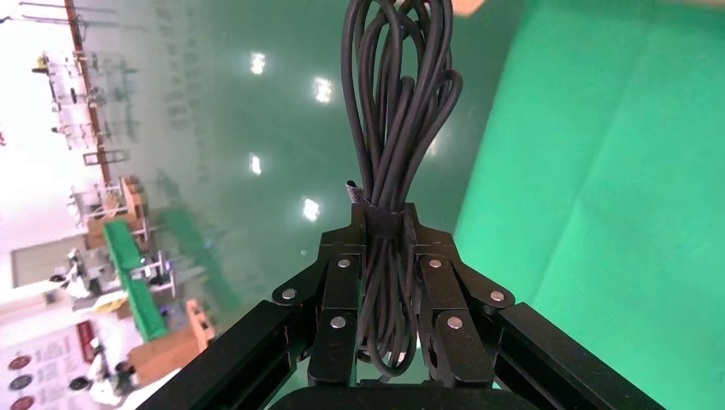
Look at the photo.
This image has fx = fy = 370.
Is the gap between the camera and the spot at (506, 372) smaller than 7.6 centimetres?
No
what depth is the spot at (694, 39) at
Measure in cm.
27.4 centimetres
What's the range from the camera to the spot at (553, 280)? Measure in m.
0.406 metres
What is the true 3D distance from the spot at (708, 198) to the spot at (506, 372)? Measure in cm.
30.5 centimetres
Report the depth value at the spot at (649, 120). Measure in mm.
307 millimetres
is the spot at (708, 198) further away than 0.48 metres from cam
No
